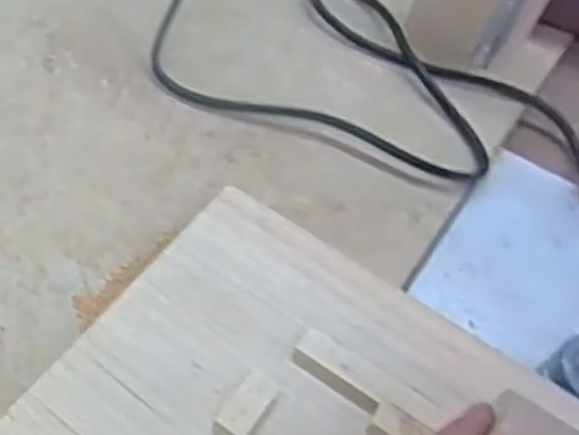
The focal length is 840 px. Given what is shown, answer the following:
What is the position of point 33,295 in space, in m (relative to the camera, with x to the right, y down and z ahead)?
(-0.137, 0.043, 0.440)

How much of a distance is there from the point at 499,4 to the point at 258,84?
16.7 centimetres

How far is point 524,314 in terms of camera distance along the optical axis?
52.2 cm

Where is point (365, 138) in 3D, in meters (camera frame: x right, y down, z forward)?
(0.046, -0.052, 0.576)

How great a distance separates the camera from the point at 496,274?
54.1 cm

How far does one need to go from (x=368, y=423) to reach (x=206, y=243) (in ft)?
0.394

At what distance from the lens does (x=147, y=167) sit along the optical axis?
20.41 inches

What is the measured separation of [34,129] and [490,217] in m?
0.288

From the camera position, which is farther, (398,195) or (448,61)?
(448,61)

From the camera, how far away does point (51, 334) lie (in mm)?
429

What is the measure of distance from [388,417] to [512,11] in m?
0.328

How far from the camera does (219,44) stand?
0.605 m

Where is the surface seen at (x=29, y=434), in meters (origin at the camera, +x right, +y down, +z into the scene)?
(-0.115, 0.098, 0.366)

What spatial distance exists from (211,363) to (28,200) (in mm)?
152

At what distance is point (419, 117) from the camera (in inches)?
23.48

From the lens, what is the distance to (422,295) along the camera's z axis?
52.2 cm

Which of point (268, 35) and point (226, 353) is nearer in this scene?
point (226, 353)

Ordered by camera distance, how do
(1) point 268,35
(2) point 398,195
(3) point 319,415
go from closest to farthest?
(3) point 319,415
(2) point 398,195
(1) point 268,35

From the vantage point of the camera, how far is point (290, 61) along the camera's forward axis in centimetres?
61.4

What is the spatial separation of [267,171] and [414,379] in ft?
0.534

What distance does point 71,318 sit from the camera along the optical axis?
17.24 inches

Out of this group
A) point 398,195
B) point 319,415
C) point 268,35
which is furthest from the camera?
point 268,35

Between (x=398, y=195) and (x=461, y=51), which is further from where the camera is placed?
(x=461, y=51)
